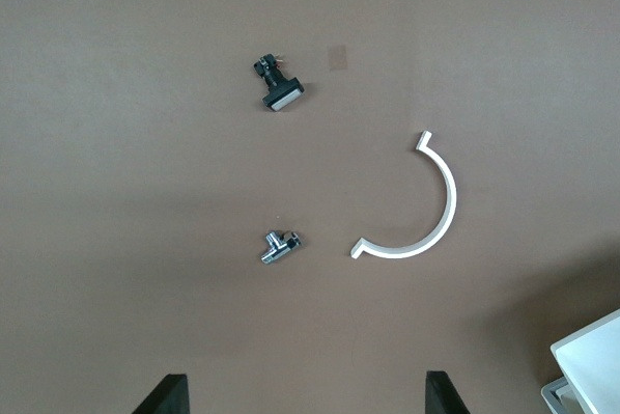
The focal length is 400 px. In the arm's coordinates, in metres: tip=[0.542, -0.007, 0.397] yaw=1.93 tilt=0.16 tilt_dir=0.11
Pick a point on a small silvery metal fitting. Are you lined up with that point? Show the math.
Small silvery metal fitting: pixel (278, 246)
Spot straight below the gripper: (338, 204)
Error right in the picture ≈ -0.083 m
Error up in the picture ≈ -0.054 m
Picture right, in the arm's axes = (cos(yaw), sin(yaw)) = (cos(1.93), sin(1.93)) = (-0.352, 0.936)
Picture up, in the arm's axes = (-sin(yaw), cos(yaw)) = (-0.936, -0.352)
Move = error right × picture right + error up × picture up = -0.083 × (-0.352, 0.936) + (-0.054) × (-0.936, -0.352) = (0.080, -0.059) m
New position = tip + move = (0.542, -0.007) + (0.080, -0.059) = (0.622, -0.066) m
Distance to move = √(0.080² + (-0.059)²) = 0.099 m
Lined up (within 0.02 m)? 0.099 ≥ 0.02, so no
